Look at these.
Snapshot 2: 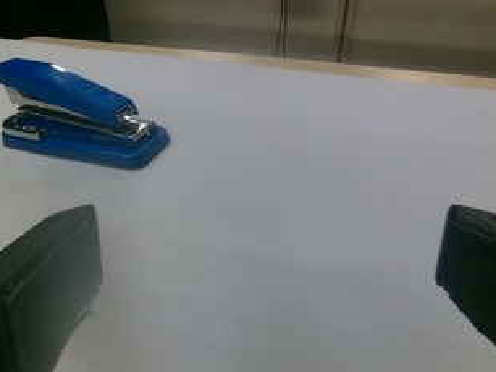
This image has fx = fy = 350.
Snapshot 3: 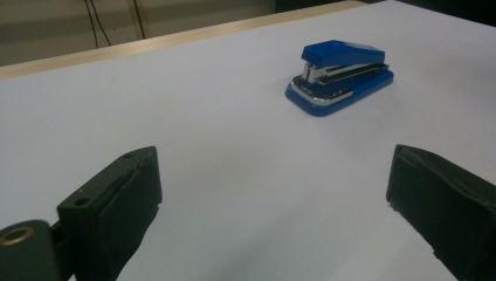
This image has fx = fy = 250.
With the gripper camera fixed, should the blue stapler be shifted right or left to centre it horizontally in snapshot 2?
right
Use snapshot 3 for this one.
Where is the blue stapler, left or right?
right
